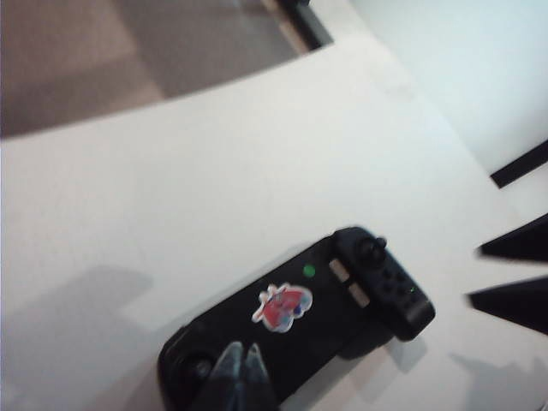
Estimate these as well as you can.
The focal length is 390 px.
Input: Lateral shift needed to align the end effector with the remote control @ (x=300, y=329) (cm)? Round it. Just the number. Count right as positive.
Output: 2
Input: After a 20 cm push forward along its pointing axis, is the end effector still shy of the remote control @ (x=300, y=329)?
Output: No
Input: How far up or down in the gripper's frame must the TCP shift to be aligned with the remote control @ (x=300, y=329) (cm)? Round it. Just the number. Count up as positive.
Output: -14
